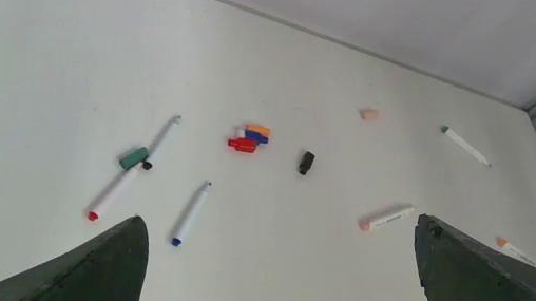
**Question:** If the image were wrongly displayed as its mirror image, which way would one look from the black cap at (306, 163) to find the blue-tipped pen at (190, 214), left or right?
**Answer:** Right

**Question:** If your gaze crosses the photo side to side and lands on the black cap at (306, 163) earlier than the red-tipped pen at (113, 198), which edge is it heading toward, right or left?
**Answer:** Left

**Question:** If the photo were rotated 90 degrees clockwise, which would be further right: the black cap at (306, 163) or the blue-tipped pen at (190, 214)?
**Answer:** The black cap

**Question:** If the photo is rotated 90 degrees clockwise, which ends up farther left: the thin pen at (166, 133) or the blue-tipped pen at (190, 214)?
**Answer:** The blue-tipped pen

